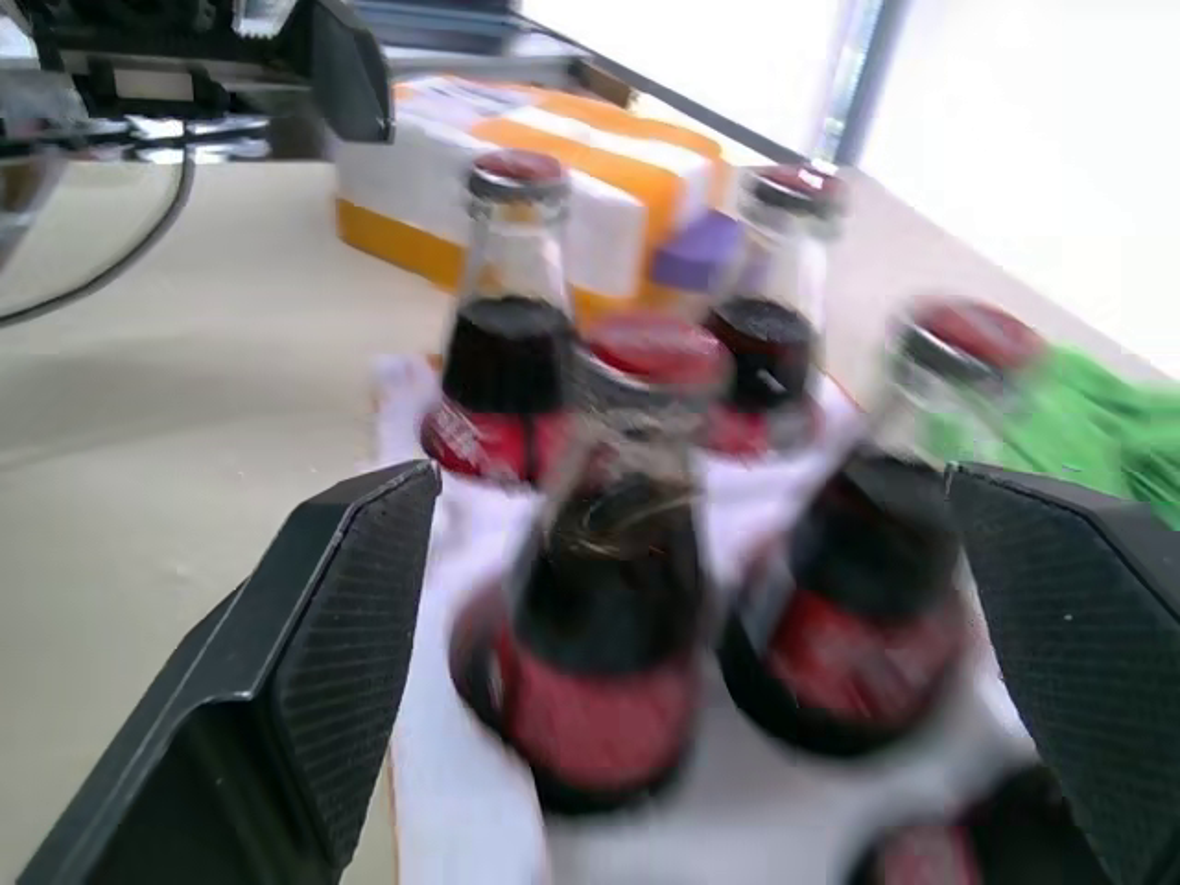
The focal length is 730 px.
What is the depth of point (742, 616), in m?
0.206
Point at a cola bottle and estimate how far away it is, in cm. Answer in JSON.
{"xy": [498, 423], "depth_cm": 23.9}
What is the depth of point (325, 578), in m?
0.065
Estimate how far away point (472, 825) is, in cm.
15.8
